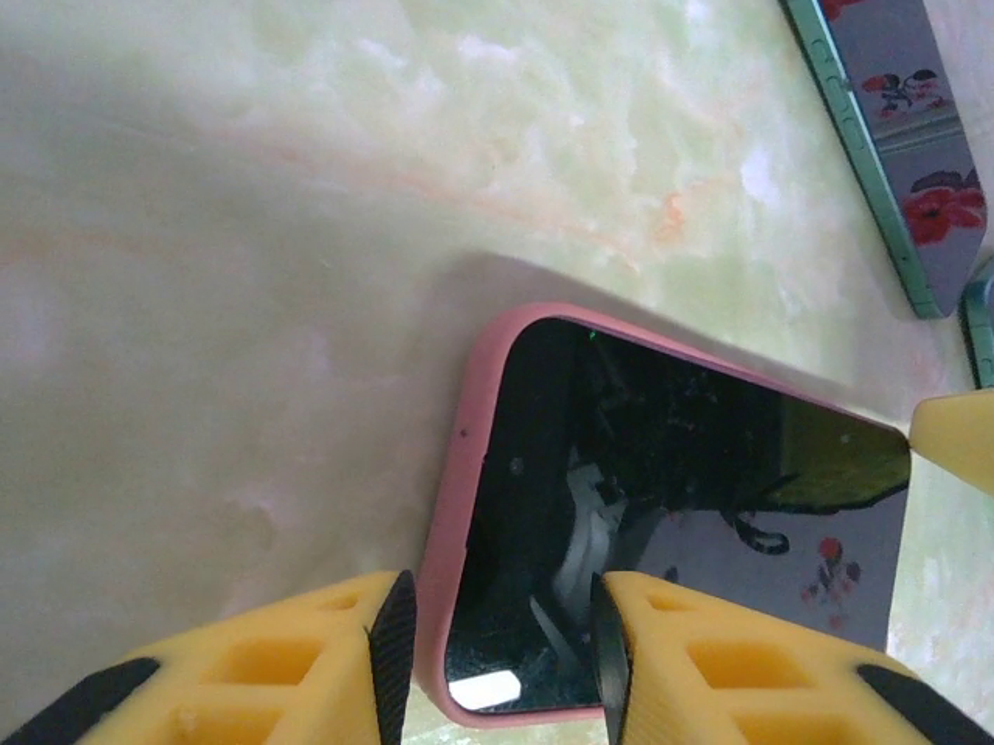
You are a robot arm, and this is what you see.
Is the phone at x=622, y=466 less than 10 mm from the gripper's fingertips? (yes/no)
no
